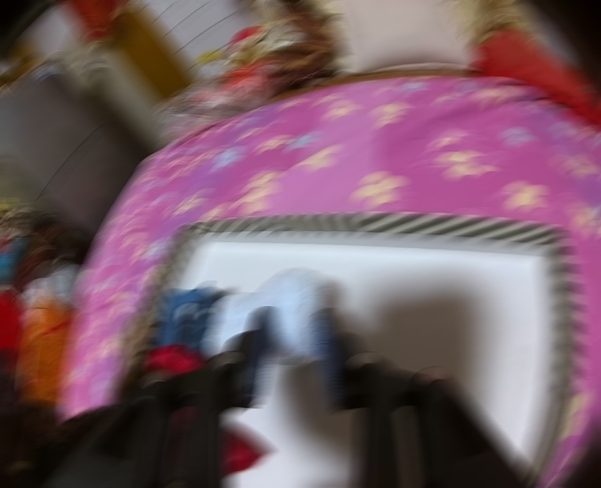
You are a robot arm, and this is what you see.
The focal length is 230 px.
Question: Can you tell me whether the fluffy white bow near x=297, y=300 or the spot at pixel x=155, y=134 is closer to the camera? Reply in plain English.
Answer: The fluffy white bow near x=297, y=300 is in front.

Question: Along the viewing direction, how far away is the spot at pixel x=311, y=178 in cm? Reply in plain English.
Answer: It's 21.6 cm away.

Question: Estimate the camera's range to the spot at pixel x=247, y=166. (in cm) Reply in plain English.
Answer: Its depth is about 31.2 cm.

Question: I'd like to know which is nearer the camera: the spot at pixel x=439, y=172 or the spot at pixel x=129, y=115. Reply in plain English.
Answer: The spot at pixel x=439, y=172 is nearer the lens.

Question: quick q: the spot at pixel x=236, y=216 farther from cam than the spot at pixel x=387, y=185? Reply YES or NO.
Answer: YES

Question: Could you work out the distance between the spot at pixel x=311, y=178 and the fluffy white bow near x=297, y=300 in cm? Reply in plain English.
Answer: 14.3 cm

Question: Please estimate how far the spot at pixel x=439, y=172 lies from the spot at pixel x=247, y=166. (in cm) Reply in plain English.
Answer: 25.1 cm or so.

